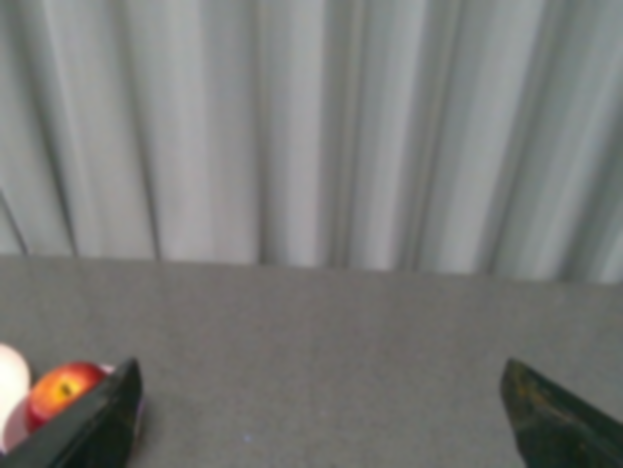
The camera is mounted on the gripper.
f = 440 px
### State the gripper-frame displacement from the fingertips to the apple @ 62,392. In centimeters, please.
I'd say 18.8 centimeters to the left, 20.1 centimeters down and 18.9 centimeters forward.

